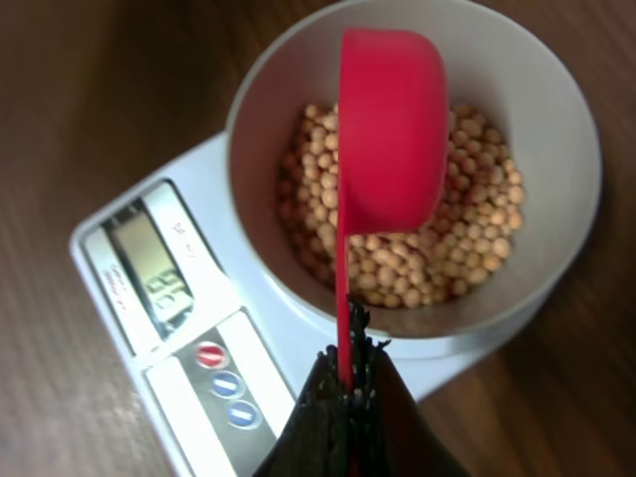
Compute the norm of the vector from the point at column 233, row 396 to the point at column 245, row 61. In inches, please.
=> 7.1
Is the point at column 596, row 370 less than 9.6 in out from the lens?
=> Yep
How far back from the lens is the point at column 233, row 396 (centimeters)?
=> 18.7
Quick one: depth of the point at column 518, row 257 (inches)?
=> 5.9
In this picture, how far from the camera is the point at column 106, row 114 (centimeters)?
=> 24.6
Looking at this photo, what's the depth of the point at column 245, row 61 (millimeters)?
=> 247
